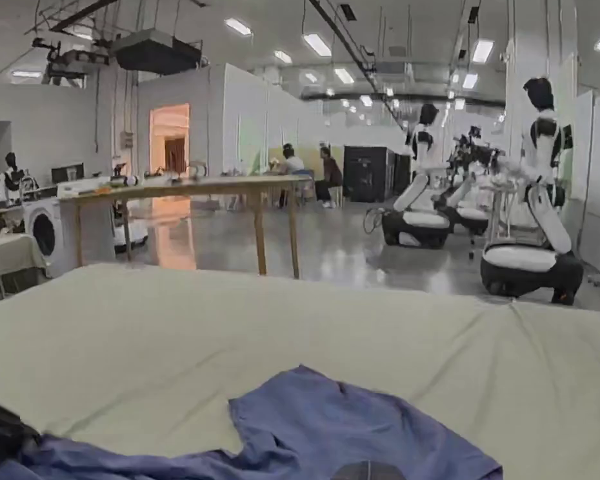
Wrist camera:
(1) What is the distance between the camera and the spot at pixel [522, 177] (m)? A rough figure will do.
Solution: approx. 2.0 meters
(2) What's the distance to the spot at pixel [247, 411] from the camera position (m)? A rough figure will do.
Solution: approx. 0.5 meters
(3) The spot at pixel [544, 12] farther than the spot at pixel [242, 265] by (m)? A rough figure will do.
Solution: approx. 0.9 meters
